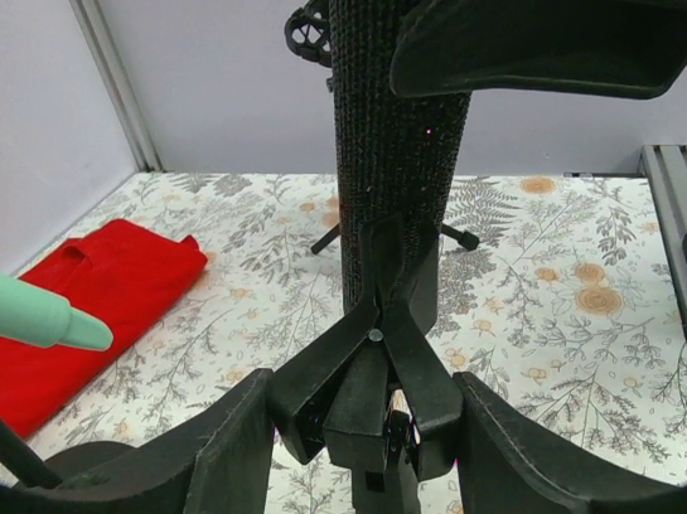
How far ahead of the fingertips, along the gripper's axis, is the mint-green microphone @ (22, 314)? Reply in plain English. The mint-green microphone @ (22, 314): 10.1 centimetres.
Looking at this frame, should the TCP go left to align with the mint-green microphone @ (22, 314)? (Y/N) Y
